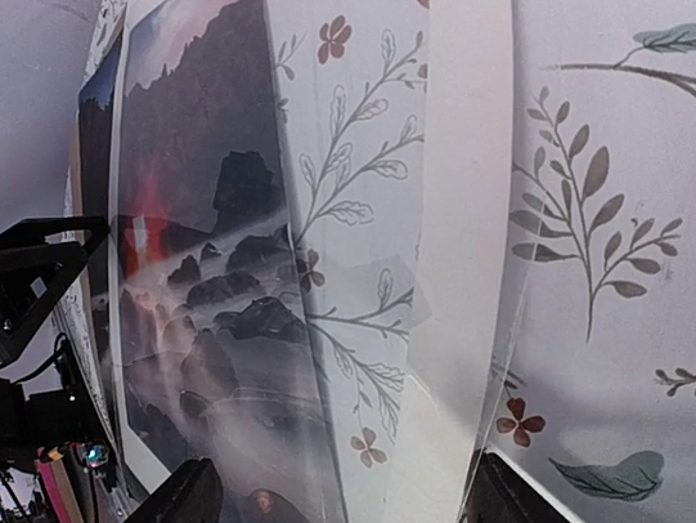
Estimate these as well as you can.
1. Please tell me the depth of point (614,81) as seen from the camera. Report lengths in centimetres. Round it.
8 cm
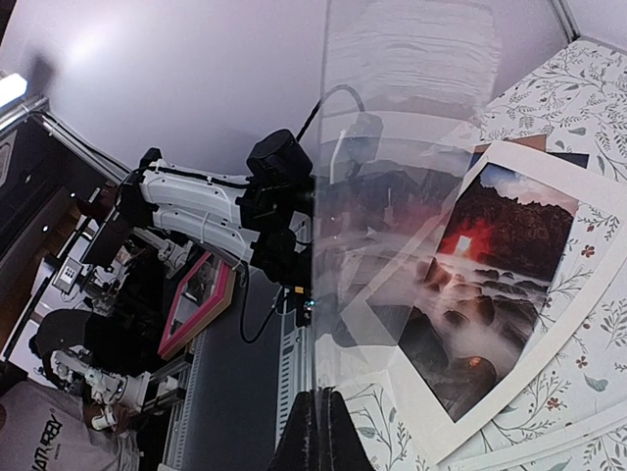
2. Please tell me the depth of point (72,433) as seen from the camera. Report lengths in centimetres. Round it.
72 cm
